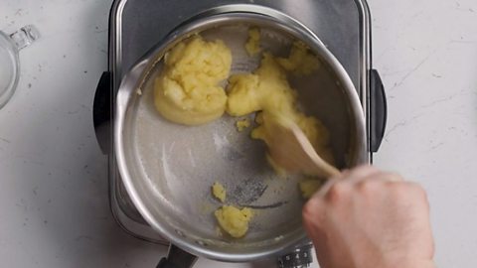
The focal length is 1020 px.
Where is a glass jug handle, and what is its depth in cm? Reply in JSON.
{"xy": [25, 36], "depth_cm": 89.6}
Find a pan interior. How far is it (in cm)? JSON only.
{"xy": [228, 157], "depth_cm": 84.4}
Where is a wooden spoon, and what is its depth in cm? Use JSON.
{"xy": [295, 149], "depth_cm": 79.2}
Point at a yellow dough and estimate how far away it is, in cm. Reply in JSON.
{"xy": [276, 98], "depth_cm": 83.0}
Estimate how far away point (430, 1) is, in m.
0.909
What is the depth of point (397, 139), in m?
0.900
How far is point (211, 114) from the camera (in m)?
0.828
